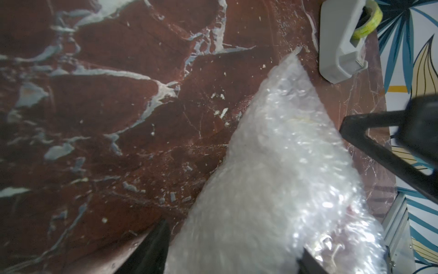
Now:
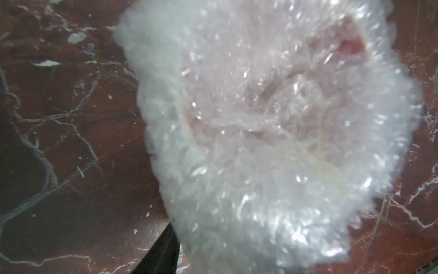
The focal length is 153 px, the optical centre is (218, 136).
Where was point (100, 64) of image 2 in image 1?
[92, 181]
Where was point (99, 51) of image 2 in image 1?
[92, 165]
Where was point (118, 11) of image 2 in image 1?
[119, 114]
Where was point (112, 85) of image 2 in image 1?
[109, 205]
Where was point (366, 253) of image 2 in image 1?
out of view
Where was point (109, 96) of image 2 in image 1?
[104, 220]
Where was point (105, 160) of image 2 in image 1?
out of view
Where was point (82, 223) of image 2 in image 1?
out of view
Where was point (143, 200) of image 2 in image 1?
out of view
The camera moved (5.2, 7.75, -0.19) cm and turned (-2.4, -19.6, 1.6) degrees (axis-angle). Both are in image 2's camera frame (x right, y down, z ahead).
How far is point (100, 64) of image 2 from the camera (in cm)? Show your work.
Same point in image 1: (92, 181)
Lens distortion: small
Without the rotation = (92, 181) rotated by (2.4, 19.6, -1.6) degrees = (164, 169)
Shift in y = 169 - 64 = 105 px
Pixels from centre = 169 - 136 = 33 px
Depth = (focal length * move down - pixels from centre * move ahead) / shift = (153 * 7.75 - 33 * (-0.19)) / 105 = (1185.75 - (-6.27)) / 105 = 1192.02 / 105 = 11.4 cm
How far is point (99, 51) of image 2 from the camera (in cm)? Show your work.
Same point in image 1: (92, 165)
Lens distortion: small, but non-square pixels can throw off triangulation
Estimated depth: about 12.1 cm
